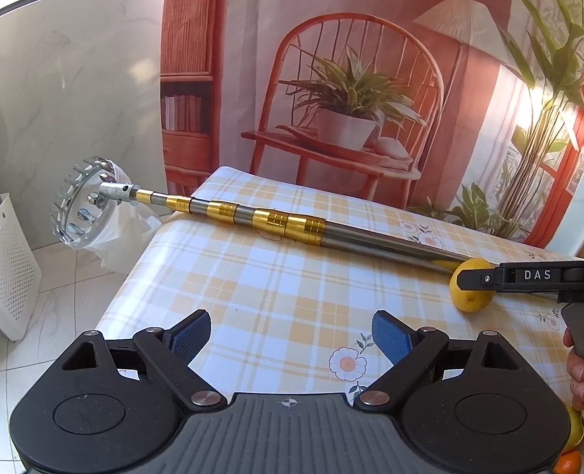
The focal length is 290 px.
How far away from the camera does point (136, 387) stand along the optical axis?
57 millimetres

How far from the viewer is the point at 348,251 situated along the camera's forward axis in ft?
1.022

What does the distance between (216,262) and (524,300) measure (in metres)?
0.395

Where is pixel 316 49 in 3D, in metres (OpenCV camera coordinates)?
(0.055, -0.421, 0.544)

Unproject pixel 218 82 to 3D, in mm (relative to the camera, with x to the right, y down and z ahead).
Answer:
(-183, -391, 631)

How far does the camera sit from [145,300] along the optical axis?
0.227 m

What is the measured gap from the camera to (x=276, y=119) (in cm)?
67.0

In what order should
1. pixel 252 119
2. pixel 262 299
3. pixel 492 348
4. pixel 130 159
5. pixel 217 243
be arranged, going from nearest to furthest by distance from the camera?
pixel 492 348 → pixel 262 299 → pixel 217 243 → pixel 252 119 → pixel 130 159

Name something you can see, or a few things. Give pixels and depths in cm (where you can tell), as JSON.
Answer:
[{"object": "white perforated basket", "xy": [8, 266]}, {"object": "table", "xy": [256, 293], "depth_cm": 25.5}, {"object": "lemon", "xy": [472, 293]}, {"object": "orange", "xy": [567, 465]}, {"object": "telescopic pole", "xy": [288, 227], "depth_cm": 31.1}]

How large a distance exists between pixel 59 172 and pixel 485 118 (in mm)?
1351

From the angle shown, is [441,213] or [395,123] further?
[441,213]

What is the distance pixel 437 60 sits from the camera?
1.592 ft

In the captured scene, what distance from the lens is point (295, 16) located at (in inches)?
19.76

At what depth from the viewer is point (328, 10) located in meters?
0.478

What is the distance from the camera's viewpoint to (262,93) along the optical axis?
2.082 feet

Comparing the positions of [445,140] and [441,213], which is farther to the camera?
[441,213]

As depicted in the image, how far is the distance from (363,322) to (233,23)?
0.681 meters

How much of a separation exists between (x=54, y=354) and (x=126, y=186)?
0.687 meters
